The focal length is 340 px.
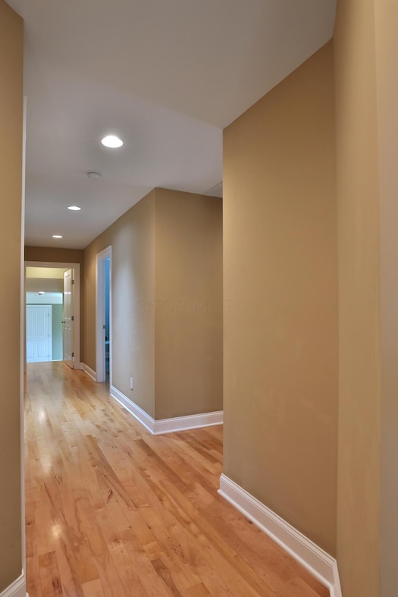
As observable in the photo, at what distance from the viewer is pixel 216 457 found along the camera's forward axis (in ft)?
9.51

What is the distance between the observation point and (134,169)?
3.01 m

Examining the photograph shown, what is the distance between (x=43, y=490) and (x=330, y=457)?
194 cm

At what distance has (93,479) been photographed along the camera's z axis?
2.49m

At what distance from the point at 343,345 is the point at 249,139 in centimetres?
142

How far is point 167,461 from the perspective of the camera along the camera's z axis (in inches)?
110

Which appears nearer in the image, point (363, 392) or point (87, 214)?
point (363, 392)

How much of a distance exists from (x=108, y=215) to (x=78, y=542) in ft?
12.3

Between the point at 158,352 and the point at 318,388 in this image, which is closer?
the point at 318,388

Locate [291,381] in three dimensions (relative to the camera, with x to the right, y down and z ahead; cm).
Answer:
(47, 43, 177)

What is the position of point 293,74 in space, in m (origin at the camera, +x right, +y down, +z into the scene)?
(0.48, -1.15, 1.80)

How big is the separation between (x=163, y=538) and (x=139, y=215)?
3.13m

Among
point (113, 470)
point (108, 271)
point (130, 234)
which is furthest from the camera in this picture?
point (108, 271)

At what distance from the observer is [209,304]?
12.2 ft

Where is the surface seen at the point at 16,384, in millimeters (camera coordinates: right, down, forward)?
(-767, 362, 1383)

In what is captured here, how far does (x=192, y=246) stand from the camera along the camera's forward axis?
3657mm

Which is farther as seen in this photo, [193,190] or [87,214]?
[87,214]

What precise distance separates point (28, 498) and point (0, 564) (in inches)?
42.4

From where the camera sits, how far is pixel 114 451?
2985 millimetres

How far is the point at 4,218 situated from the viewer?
52.5 inches

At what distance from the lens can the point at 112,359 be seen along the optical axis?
4.81 m

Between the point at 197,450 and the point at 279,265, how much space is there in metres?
1.98

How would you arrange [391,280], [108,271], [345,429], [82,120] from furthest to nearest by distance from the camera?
[108,271], [82,120], [345,429], [391,280]
